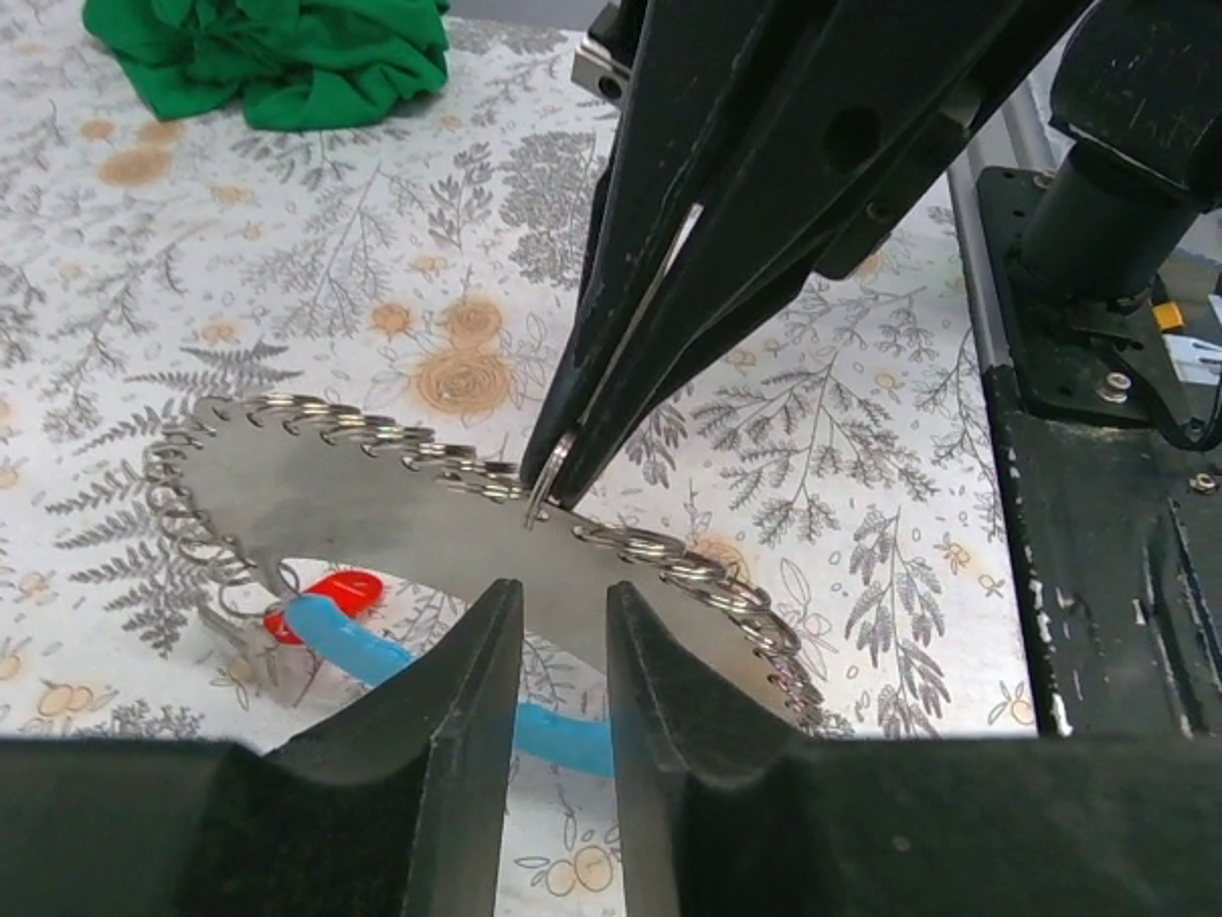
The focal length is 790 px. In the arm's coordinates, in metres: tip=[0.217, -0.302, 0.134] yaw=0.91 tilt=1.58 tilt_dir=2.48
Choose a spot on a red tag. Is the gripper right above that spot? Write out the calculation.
Red tag: pixel (353, 588)
Spot straight below the gripper: (552, 811)
Offset right in the picture ≈ -0.071 m
Offset up in the picture ≈ 0.072 m
Picture right, in the arm's axes = (cos(yaw), sin(yaw)) = (cos(0.91), sin(0.91)) = (0.614, 0.790)
Picture up, in the arm's axes = (-sin(yaw), cos(yaw)) = (-0.790, 0.614)
Move = offset right × picture right + offset up × picture up = -0.071 × (0.614, 0.790) + 0.072 × (-0.790, 0.614) = (-0.100, -0.012) m
Target = tip + move = (0.217, -0.302) + (-0.100, -0.012) = (0.117, -0.314) m
Distance to move = √((-0.100)² + (-0.012)²) = 0.101 m
Lined up (within 0.02 m)? 0.101 ≥ 0.02, so no
